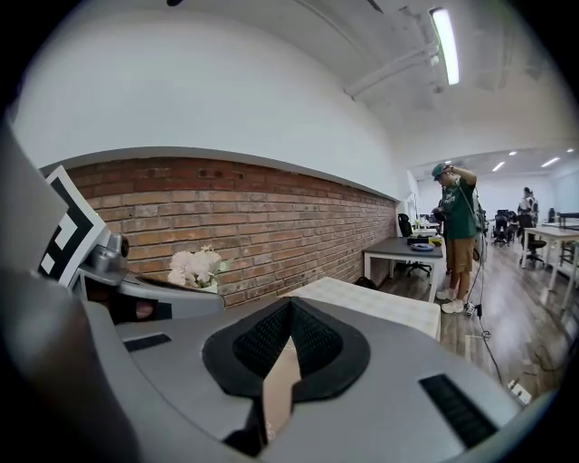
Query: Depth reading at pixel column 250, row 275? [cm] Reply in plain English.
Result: The distance from the camera to pixel column 250, row 275 is 70.4 centimeters.
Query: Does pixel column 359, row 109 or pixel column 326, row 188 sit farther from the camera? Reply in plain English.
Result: Of pixel column 359, row 109 and pixel column 326, row 188, the one with the larger depth is pixel column 359, row 109.
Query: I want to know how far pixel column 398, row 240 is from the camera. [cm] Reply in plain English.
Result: The image puts pixel column 398, row 240 at a depth of 167.7 centimeters.
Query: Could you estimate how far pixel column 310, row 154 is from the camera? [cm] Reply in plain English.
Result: Pixel column 310, row 154 sits 81.1 centimeters from the camera.
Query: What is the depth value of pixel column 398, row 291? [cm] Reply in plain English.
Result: Pixel column 398, row 291 sits 162.3 centimeters from the camera.
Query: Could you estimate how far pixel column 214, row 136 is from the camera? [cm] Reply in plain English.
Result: Seen from the camera, pixel column 214, row 136 lies at a depth of 48.1 centimeters.
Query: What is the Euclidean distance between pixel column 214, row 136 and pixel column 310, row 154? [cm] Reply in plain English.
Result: The direct distance between pixel column 214, row 136 and pixel column 310, row 154 works out to 57.0 centimeters.
